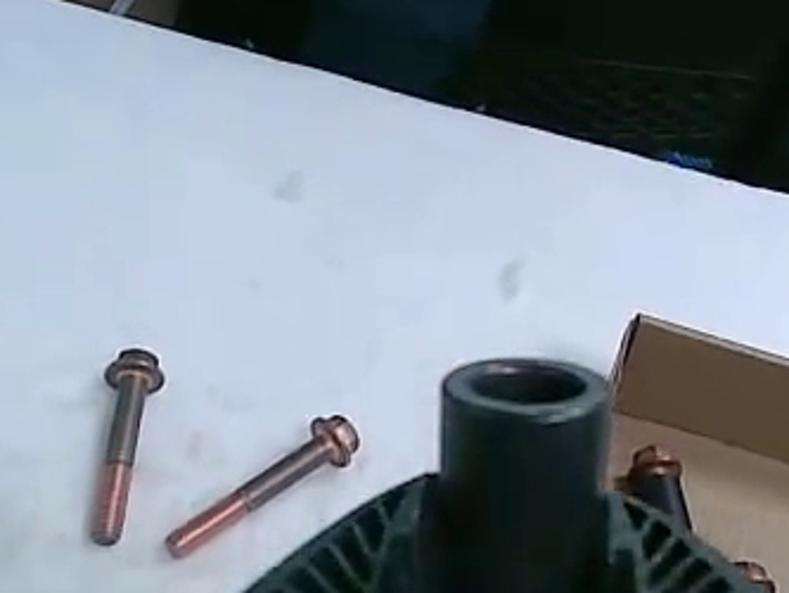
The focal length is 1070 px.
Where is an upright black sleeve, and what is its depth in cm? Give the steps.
Position in the image: (522, 458)
Opposite edges: (442, 535), (606, 536)
Size in the image = √((606 − 442)² + (536 − 535)²) = 164 px
Actual size ≈ 2.0 cm
Depth = focal length × actual size ÷ size in the image = 1070 × 2.0 ÷ 164 = 13.0 cm
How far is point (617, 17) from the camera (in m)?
0.72
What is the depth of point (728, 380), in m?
0.41
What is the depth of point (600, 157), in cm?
55.4
